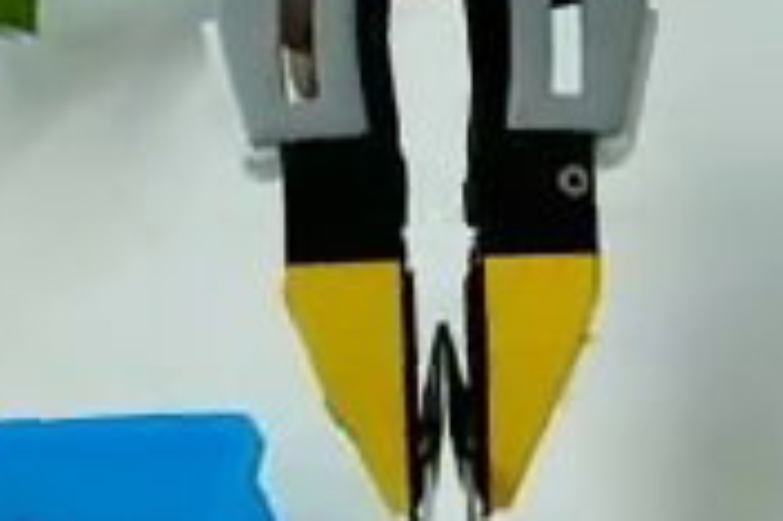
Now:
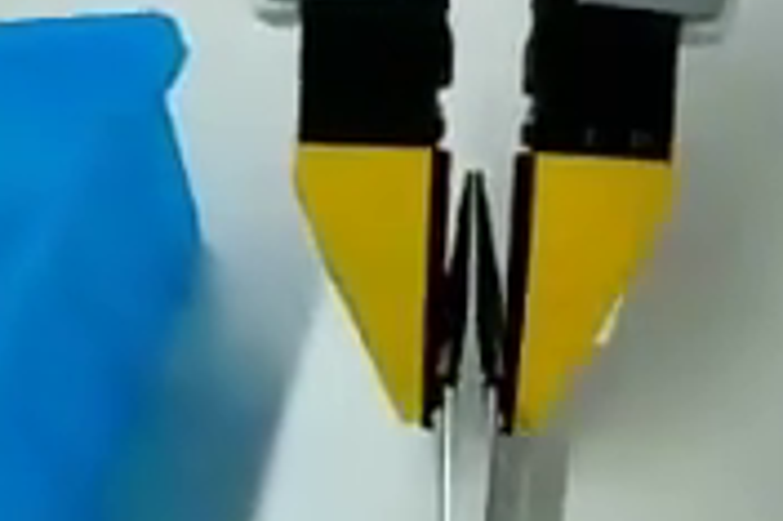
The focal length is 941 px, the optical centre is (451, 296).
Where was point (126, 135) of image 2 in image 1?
[232, 500]
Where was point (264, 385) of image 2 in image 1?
out of view
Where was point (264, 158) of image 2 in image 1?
[331, 479]
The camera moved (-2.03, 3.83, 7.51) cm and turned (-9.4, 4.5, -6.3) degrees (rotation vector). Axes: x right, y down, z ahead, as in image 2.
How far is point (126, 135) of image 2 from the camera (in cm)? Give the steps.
In image 1: (232, 500)
Lens distortion: too large to triangulate
Estimated depth: about 15.8 cm
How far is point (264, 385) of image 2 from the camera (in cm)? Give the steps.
In image 1: out of view, so can't triangulate
Estimated depth: about 17.7 cm
